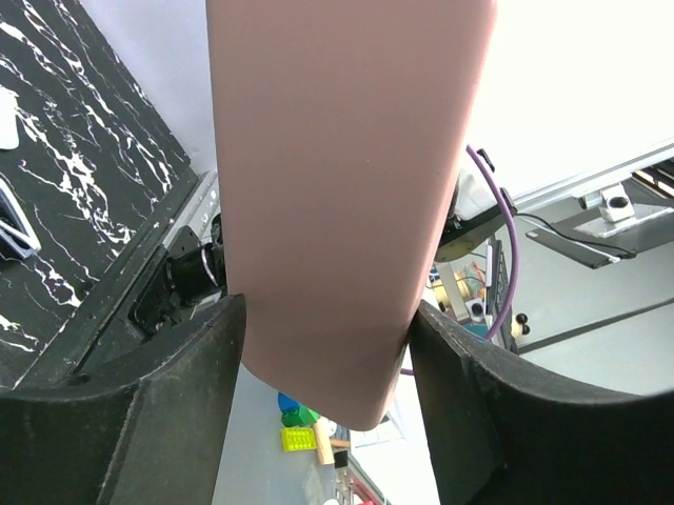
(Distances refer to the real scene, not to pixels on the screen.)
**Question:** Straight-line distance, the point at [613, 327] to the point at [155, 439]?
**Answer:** Close to 3501 mm.

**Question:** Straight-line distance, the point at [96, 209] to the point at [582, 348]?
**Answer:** Close to 3290 mm.

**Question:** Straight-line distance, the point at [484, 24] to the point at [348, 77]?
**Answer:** Close to 32 mm.

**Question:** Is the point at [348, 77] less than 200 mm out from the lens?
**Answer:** Yes.

